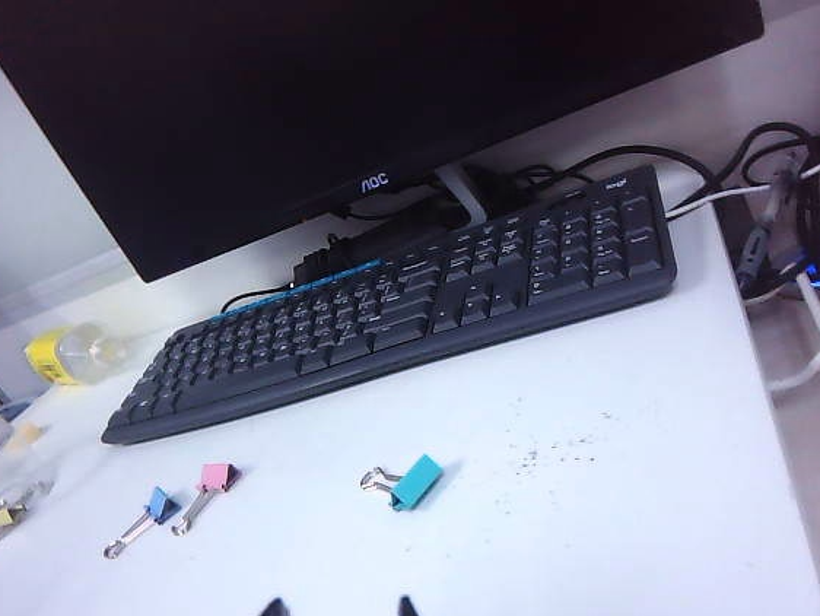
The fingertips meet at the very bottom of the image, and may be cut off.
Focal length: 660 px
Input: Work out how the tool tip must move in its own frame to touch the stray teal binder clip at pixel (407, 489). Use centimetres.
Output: right 0.5 centimetres, down 13.2 centimetres, forward 16.3 centimetres
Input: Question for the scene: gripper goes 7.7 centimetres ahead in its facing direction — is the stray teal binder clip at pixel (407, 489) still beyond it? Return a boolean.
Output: true
